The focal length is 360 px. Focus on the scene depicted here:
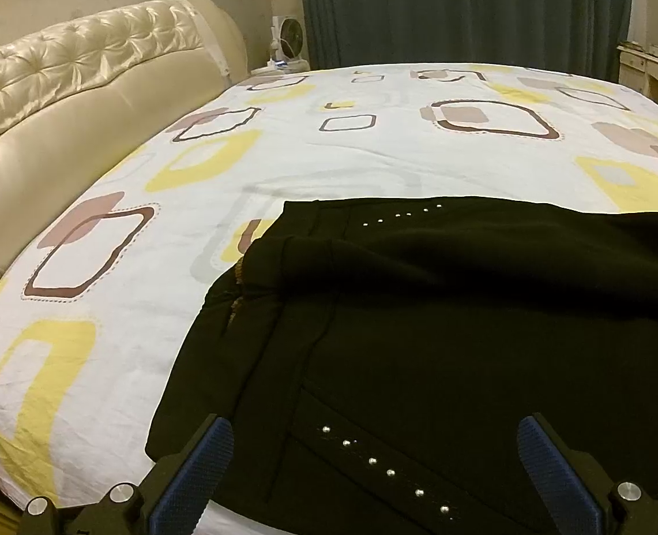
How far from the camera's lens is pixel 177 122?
3.462 ft

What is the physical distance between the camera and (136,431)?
21.2cm

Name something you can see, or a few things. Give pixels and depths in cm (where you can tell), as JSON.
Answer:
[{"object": "bed", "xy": [372, 134], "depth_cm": 57.7}, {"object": "cream padded headboard", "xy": [55, 105]}]

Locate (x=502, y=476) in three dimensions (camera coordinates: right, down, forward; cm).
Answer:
(8.5, 10.4, 13.9)

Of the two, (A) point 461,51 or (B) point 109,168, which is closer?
(B) point 109,168

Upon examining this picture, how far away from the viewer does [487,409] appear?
0.171 metres

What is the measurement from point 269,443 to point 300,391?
3.8 cm

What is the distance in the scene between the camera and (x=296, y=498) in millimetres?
155

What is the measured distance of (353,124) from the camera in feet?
2.099

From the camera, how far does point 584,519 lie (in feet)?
0.158

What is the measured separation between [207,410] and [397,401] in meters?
0.121

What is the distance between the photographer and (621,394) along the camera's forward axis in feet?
0.500

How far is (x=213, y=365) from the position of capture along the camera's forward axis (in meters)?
0.236

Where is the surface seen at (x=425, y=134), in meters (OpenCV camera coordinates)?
(0.153, -0.225, 0.545)

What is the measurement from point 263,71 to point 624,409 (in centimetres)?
193.9

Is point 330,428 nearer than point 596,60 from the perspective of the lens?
Yes

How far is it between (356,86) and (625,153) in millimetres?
762

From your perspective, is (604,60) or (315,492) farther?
(604,60)
